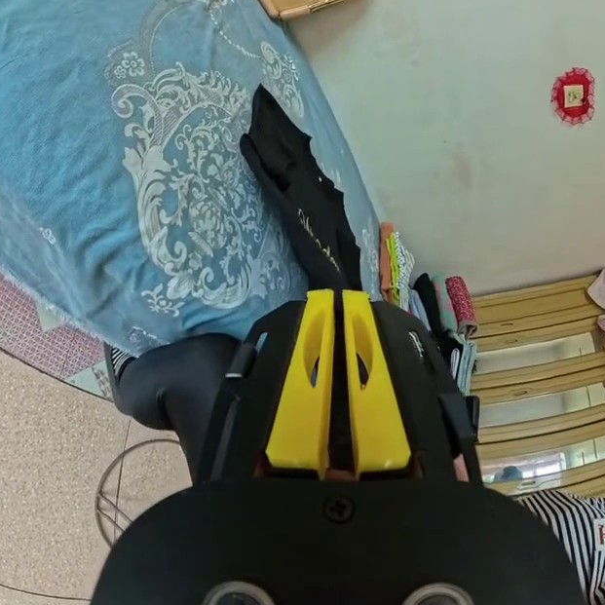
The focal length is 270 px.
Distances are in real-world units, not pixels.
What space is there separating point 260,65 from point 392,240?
129.3 centimetres

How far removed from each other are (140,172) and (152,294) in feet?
0.601

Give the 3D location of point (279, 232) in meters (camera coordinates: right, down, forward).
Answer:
(-0.059, -0.168, 0.646)

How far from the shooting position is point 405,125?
4.079ft

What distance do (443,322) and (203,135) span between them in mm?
1960

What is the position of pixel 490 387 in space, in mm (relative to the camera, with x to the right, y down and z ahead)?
(1665, 778, 1995)

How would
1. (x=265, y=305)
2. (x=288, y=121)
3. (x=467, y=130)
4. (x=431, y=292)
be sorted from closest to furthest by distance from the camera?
(x=265, y=305) < (x=288, y=121) < (x=467, y=130) < (x=431, y=292)

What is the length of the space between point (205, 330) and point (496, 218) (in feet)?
6.842

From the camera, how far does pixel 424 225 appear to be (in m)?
1.827

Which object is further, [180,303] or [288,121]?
[288,121]

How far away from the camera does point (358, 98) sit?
1.171 meters

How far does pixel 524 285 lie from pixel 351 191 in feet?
7.308

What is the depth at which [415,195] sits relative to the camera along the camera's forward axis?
1.630 metres

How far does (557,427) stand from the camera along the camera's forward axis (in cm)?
149.4

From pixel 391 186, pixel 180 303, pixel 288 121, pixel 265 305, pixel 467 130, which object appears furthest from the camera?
pixel 391 186

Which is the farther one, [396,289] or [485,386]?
[485,386]

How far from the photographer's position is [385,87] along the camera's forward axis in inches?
42.89

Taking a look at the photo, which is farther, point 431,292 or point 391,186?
point 431,292

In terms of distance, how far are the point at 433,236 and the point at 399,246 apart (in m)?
0.473

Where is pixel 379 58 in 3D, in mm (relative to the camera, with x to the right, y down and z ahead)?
(331, -1194, 973)

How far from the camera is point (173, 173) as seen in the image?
0.394 m

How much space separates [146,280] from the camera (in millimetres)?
376

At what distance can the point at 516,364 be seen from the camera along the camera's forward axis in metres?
1.957
